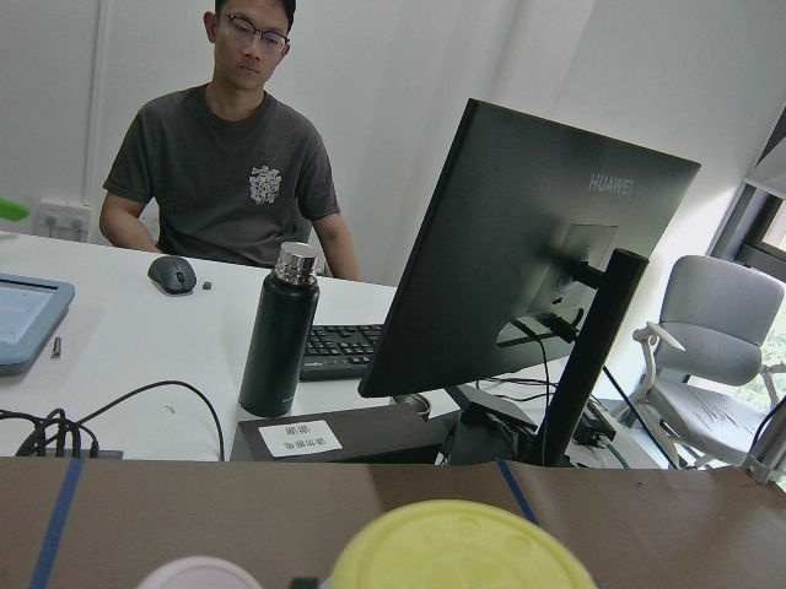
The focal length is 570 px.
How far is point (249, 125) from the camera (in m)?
1.384
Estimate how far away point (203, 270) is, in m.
1.079
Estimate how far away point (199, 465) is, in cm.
49.0
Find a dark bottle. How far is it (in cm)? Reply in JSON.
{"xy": [281, 333], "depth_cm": 68.9}
